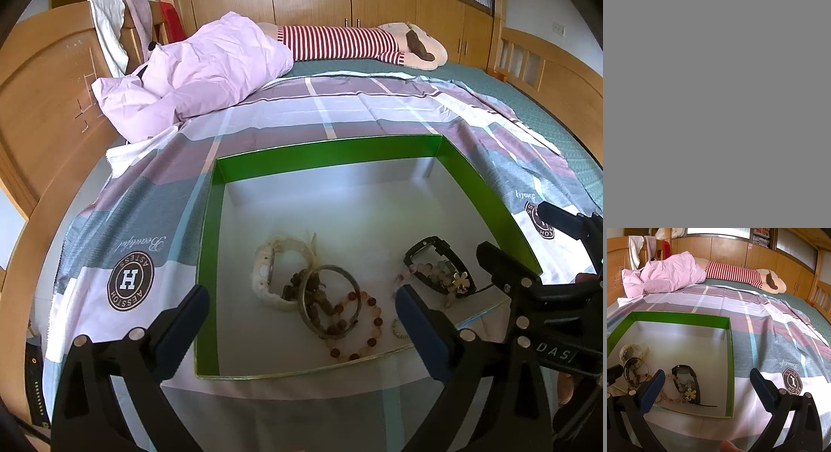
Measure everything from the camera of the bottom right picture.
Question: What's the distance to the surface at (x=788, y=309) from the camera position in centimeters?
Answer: 55.6 centimetres

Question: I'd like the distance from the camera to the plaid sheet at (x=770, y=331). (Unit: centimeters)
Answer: 31.7 centimetres

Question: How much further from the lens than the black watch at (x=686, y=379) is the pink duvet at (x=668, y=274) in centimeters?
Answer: 27.8 centimetres

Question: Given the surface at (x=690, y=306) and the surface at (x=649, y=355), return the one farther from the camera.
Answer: the surface at (x=690, y=306)

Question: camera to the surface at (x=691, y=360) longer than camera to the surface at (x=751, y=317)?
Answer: no

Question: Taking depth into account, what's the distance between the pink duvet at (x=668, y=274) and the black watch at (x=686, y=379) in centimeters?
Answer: 57.4 centimetres

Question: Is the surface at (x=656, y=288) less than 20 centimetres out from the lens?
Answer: no

